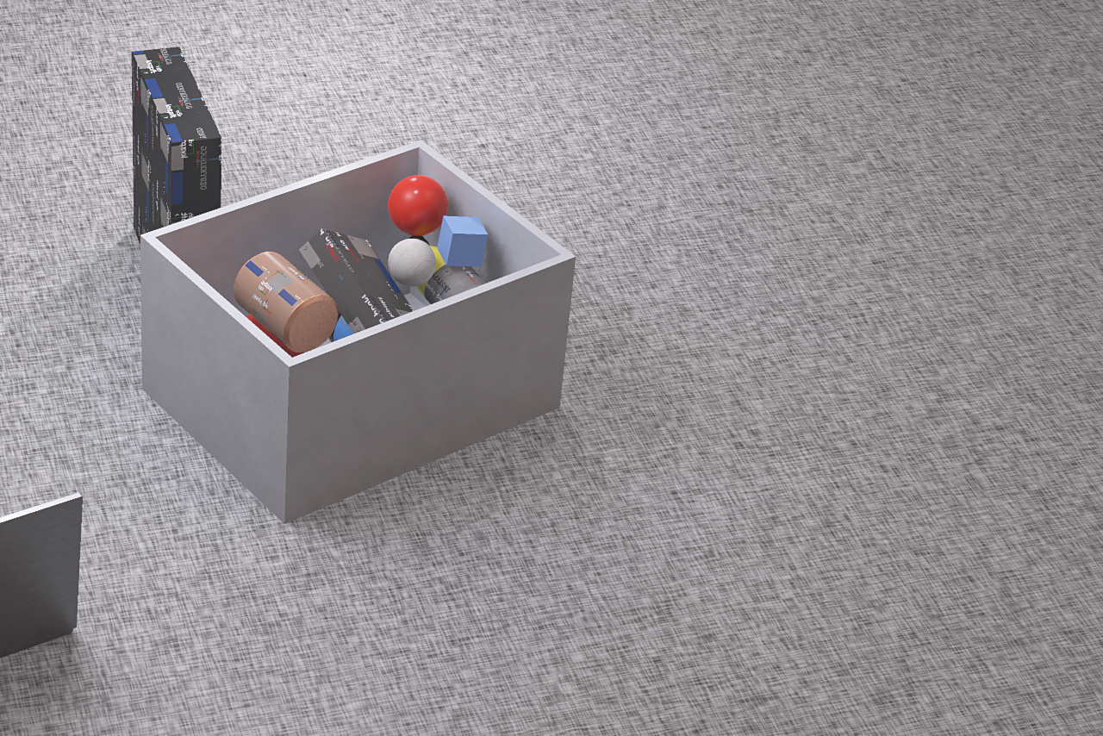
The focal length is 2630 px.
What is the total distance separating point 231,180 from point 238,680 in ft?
3.184

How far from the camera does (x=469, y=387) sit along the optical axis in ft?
9.961

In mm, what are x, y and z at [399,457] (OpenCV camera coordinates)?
(-175, 103, 3020)

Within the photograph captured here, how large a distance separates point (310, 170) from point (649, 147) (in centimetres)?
48.0

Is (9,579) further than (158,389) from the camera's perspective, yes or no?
No

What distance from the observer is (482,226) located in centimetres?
311.7

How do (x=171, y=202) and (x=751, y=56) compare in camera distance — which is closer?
(x=171, y=202)

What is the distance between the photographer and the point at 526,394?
3.112 metres

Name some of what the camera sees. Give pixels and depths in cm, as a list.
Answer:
- box (171, 143): 308.4 cm
- block (462, 241): 309.5 cm

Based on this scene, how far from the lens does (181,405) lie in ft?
10.036

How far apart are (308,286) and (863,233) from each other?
0.922 meters

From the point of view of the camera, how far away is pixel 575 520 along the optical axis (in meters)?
2.998

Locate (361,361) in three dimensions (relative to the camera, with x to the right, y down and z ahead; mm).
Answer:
(-209, -7, 2891)

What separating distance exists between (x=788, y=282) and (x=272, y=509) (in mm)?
826

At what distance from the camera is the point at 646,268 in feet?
11.242

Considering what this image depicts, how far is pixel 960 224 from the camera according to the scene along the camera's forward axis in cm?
357.7

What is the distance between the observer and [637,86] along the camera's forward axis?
12.488ft

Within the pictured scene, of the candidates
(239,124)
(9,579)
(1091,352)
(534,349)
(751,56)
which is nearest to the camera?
(9,579)
